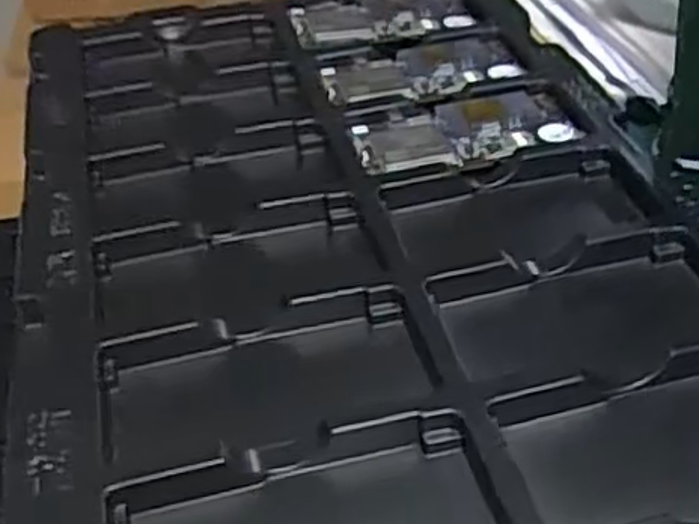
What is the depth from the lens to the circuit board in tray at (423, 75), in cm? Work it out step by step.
Opposite edges: (326, 94), (514, 56)
Physical size across the view ≈ 12.2 cm
Size in pixels = √((514 - 326)² + (94 - 56)²) = 192 px
Focal length ≈ 900 px
Depth = focal length × physical size / size in pixels = 900 × 12.2 / 192 = 57.2 cm
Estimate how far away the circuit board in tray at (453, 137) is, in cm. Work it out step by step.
Opposite edges: (357, 156), (568, 114)
Physical size across the view ≈ 12.2 cm
Size in pixels = √((568 - 357)² + (156 - 114)²) = 215 px
Depth = focal length × physical size / size in pixels = 900 × 12.2 / 215 = 51.1 cm
